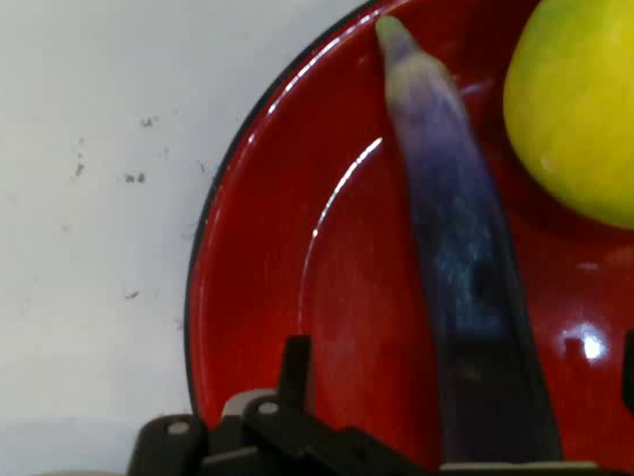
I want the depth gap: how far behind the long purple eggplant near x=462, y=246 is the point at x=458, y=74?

43 millimeters

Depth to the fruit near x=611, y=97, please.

187 millimeters

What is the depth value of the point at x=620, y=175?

193 millimeters

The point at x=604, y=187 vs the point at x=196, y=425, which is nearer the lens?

the point at x=196, y=425

